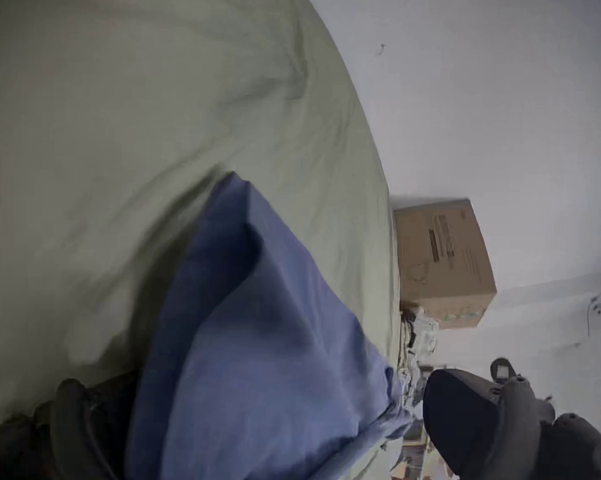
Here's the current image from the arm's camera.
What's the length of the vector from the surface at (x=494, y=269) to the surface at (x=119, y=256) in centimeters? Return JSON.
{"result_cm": 230.6}
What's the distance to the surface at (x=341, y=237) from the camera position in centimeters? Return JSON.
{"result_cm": 29.0}
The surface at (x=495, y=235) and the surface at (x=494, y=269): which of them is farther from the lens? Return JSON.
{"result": "surface at (x=494, y=269)"}
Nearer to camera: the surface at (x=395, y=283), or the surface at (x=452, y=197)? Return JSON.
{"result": "surface at (x=395, y=283)"}
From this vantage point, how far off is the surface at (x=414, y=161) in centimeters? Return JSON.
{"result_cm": 108.4}
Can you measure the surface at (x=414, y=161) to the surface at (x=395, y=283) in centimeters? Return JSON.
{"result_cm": 64.8}
